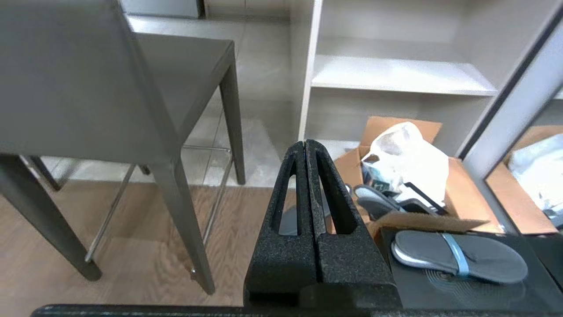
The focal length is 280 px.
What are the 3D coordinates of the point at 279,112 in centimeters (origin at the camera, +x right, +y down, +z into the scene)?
(-2.8, -25.0, 147.6)

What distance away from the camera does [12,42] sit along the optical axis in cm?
30.0

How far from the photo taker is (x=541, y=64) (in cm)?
72.7

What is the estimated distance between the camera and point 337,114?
1293mm

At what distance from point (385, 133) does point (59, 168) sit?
48.70 inches

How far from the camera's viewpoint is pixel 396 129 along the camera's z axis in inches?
33.51

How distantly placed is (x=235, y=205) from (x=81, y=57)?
31.10 inches

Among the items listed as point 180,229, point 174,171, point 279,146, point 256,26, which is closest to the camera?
point 174,171

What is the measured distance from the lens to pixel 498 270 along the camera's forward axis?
63.2 cm

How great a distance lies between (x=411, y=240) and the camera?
670 mm

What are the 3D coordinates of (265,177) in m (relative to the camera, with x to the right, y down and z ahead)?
(-0.077, 0.068, 1.153)

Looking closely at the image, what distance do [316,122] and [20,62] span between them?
40.42 inches

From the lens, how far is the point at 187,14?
228.0 cm

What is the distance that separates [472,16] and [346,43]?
420 mm

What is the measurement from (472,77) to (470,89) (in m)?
0.083

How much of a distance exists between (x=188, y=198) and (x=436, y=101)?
1.032 metres

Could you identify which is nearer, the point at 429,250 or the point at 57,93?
the point at 57,93

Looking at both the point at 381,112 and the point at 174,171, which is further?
the point at 381,112

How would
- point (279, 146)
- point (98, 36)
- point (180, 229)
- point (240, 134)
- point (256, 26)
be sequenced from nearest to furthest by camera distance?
point (98, 36)
point (180, 229)
point (240, 134)
point (279, 146)
point (256, 26)

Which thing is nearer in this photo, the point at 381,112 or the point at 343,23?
the point at 343,23

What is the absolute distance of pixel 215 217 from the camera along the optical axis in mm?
1005

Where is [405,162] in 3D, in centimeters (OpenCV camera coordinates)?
(36.9, 0.7, 87.0)

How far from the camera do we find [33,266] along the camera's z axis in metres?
0.853
